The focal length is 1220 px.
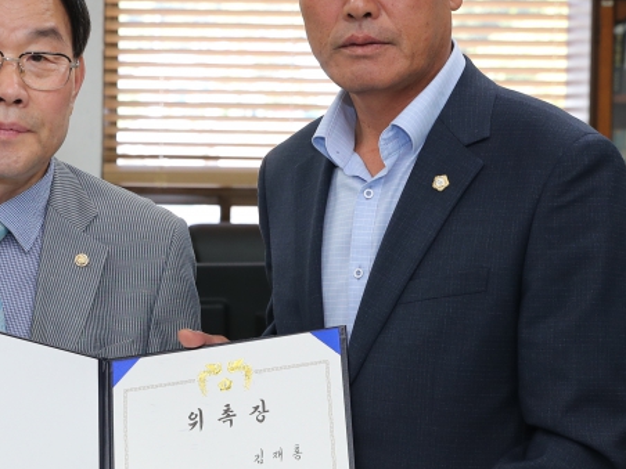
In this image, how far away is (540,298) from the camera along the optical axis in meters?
1.24

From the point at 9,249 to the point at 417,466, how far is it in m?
0.53

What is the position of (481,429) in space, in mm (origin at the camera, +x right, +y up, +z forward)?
(166, -196, 1259)

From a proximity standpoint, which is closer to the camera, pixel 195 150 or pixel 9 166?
pixel 9 166

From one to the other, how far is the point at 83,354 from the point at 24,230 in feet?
0.73

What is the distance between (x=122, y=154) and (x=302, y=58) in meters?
0.79

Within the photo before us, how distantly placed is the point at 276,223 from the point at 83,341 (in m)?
0.28

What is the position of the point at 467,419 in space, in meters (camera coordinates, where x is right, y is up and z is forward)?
(0.15, -0.19, 1.25)

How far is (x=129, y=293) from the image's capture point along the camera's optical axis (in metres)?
1.40

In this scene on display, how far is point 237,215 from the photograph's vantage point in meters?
4.82

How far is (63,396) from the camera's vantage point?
1.22 metres

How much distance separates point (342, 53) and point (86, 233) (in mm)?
360

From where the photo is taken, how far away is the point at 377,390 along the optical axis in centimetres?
125

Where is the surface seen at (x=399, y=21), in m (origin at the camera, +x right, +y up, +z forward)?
(0.09, 0.22, 1.30)

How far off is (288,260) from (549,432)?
343mm

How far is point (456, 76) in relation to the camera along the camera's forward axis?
1.37 metres

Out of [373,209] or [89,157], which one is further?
[89,157]

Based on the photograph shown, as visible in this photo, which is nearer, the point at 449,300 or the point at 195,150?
the point at 449,300

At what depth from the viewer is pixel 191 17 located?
4.78 m

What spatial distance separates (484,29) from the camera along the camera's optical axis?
4903mm

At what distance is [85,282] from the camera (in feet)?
4.50
